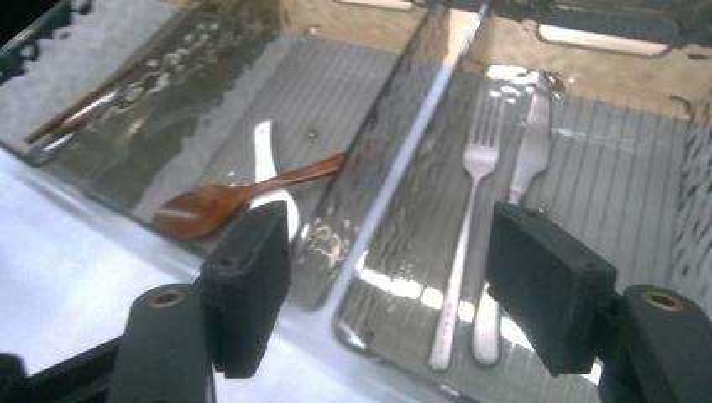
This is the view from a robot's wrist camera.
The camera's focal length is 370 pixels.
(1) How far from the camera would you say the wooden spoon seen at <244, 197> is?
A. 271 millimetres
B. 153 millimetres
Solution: A.
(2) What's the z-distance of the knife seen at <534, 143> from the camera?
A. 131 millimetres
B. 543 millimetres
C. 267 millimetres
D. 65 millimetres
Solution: C.
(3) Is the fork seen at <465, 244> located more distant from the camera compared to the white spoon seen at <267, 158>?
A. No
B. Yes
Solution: A.
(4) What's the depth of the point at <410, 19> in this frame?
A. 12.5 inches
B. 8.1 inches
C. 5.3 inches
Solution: A.
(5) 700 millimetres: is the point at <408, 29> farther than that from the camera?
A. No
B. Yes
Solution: A.
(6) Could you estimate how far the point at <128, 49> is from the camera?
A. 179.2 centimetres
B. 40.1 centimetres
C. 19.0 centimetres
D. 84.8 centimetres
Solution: B.
